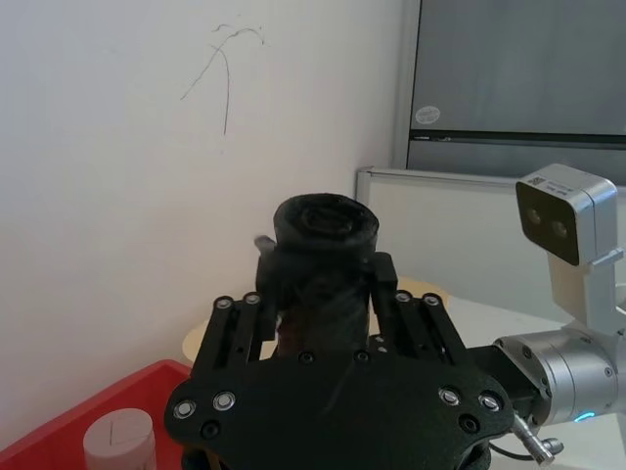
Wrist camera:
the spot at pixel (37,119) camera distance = 30.5 centimeters.
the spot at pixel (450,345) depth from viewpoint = 13.8 centimeters.
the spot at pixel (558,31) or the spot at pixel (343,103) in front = The spot at pixel (343,103).
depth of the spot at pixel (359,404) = 10.3 centimeters.
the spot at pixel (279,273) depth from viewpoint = 16.0 centimeters.
